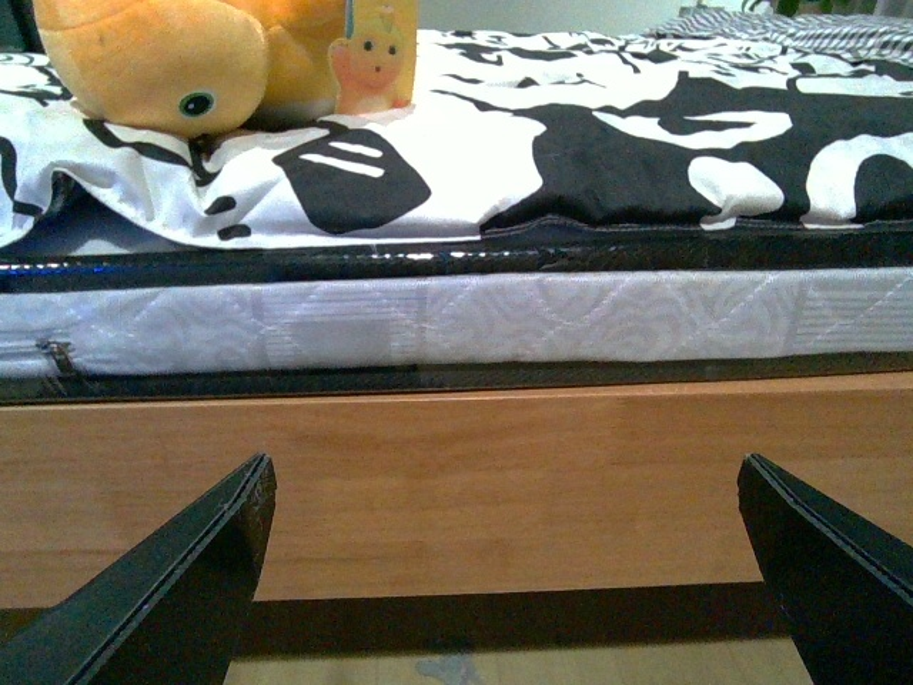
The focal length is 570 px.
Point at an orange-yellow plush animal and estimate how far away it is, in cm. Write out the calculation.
Location: (181, 67)
Endpoints: (57, 69), (328, 69)
Apparent size = 328 - 57 = 271 px
Actual size ~ 14.4 cm
Depth = focal length * actual size / apparent size = 570 * 14.4 / 271 = 30.3 cm
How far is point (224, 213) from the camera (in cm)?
27.8
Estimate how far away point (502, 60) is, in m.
0.63
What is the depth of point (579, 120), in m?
0.34
